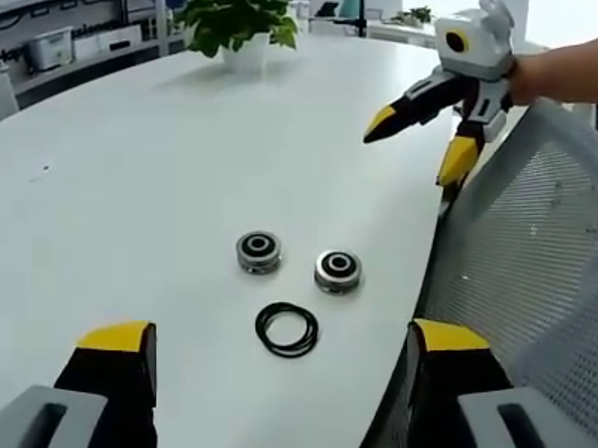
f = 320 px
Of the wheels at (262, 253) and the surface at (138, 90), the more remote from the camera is the surface at (138, 90).
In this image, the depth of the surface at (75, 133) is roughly 54.4 cm.
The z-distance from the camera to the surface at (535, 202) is 22.4 cm.
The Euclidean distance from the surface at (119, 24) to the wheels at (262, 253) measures 292.1 cm.
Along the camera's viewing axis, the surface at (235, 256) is 31.1 cm out.
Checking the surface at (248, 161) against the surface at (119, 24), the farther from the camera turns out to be the surface at (119, 24).
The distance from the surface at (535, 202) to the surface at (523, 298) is 9.3 cm.
